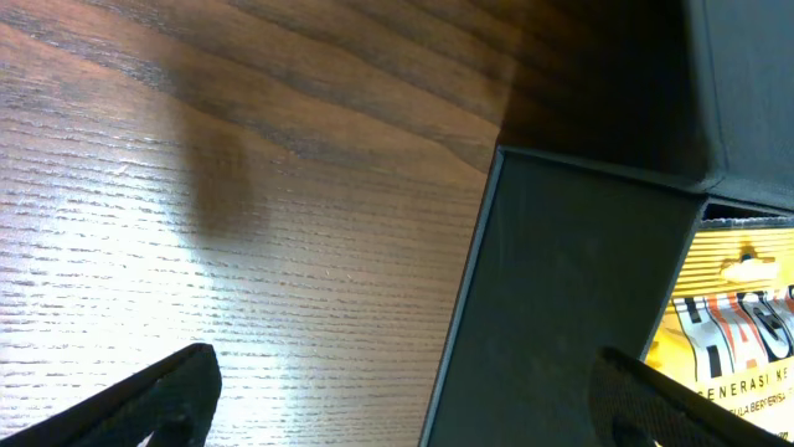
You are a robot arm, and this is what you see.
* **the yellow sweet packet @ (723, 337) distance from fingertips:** 11 cm
